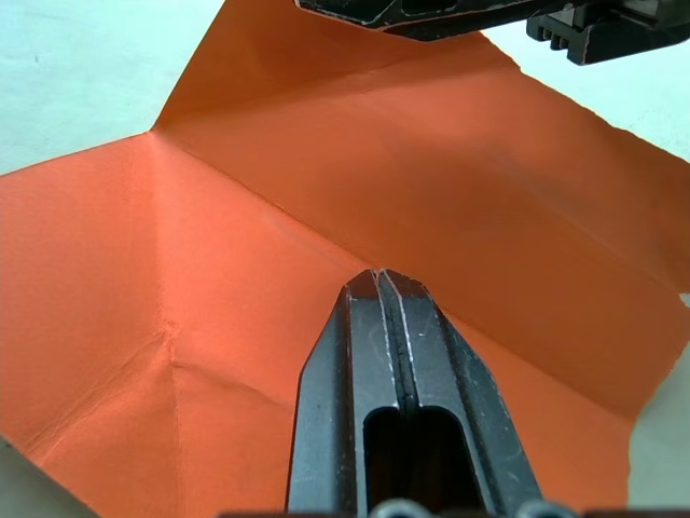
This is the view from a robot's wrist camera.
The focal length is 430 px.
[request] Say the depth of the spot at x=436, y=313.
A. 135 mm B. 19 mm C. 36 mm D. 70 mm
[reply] D
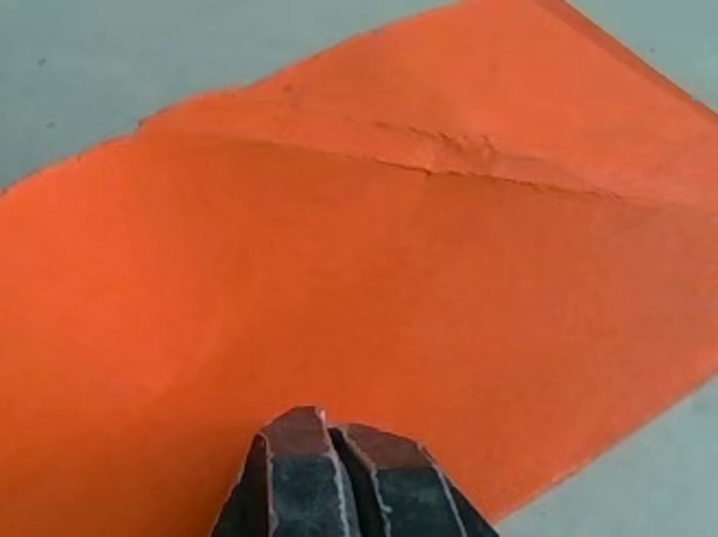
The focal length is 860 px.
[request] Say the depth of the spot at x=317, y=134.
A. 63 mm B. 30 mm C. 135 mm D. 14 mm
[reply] C
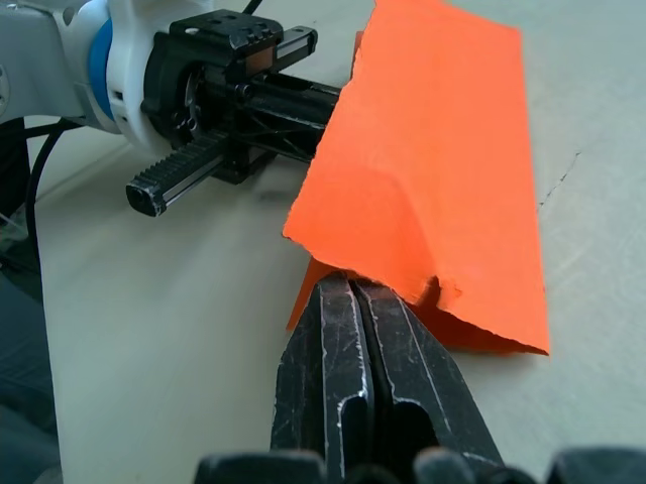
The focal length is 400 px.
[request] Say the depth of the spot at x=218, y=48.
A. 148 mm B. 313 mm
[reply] A
